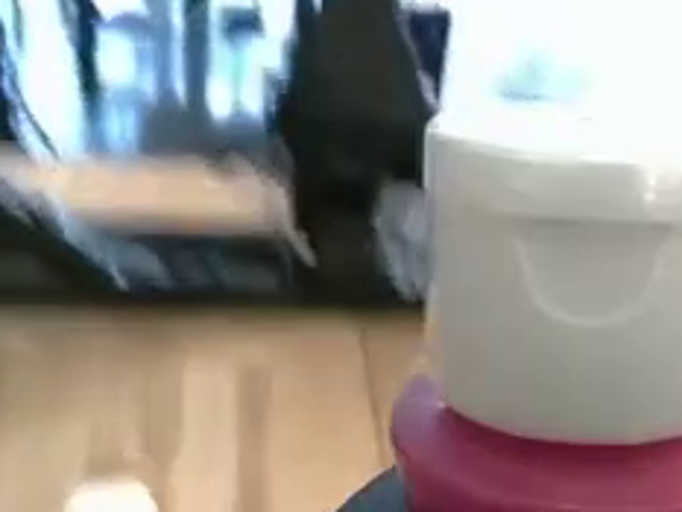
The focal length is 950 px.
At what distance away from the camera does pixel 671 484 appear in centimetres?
6.7

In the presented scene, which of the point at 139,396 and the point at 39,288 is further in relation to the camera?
the point at 39,288

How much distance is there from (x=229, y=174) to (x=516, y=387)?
2.184 ft

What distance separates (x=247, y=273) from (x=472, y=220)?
519 mm

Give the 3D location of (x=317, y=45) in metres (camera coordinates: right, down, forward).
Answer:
(-0.009, -0.106, 0.501)

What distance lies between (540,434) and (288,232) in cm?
53.7

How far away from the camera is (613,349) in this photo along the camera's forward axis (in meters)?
0.065

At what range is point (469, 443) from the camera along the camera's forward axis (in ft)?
0.241

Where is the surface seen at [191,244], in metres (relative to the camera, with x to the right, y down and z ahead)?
(-0.088, -0.006, 0.605)

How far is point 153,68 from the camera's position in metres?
2.867

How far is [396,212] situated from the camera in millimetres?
571

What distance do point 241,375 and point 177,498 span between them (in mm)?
95

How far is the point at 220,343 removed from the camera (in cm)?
55.5

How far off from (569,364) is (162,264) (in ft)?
1.716

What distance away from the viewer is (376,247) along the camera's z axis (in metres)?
0.576

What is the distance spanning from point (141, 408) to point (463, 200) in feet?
1.505

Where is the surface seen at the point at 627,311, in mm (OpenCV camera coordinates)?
(20, 4, 64)

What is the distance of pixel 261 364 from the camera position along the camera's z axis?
54.2 centimetres

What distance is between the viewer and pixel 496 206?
65 millimetres
